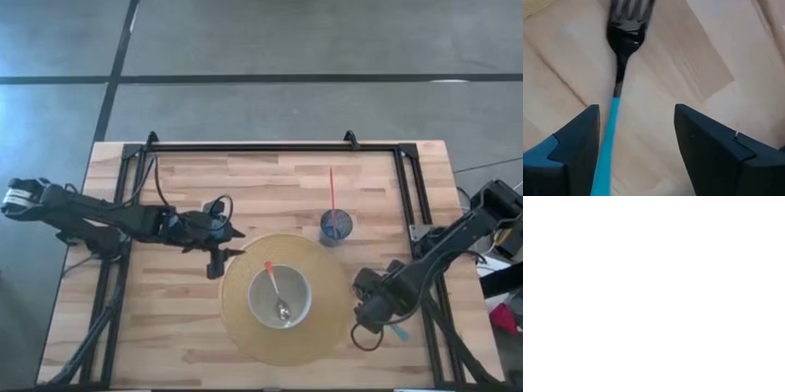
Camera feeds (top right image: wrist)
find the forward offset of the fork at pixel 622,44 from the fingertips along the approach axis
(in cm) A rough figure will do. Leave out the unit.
5
